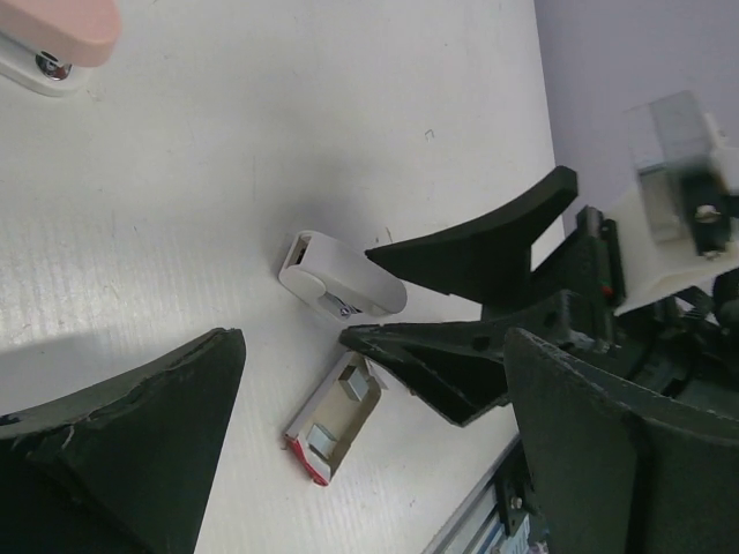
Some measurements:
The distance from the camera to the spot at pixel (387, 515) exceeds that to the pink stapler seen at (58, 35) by 6.5 in.
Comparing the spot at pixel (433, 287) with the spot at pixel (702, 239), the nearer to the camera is the spot at pixel (702, 239).
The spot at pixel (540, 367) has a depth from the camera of 4.5 in.
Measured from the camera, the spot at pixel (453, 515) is 14.7 in away.
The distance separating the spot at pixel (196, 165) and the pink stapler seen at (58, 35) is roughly 3.0 in.
